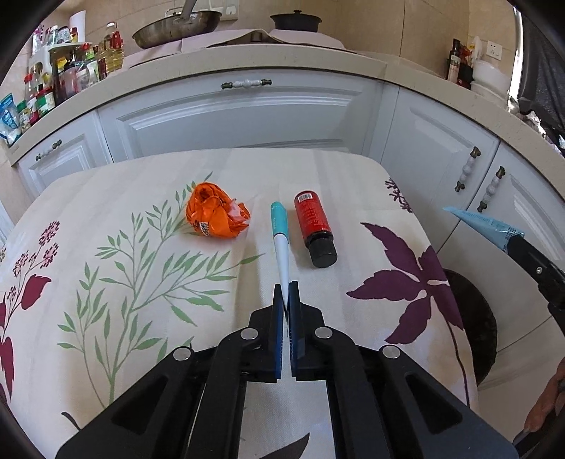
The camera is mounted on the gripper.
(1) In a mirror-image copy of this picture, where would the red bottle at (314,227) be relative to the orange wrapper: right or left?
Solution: Left.
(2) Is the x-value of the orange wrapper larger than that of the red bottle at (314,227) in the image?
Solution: No.
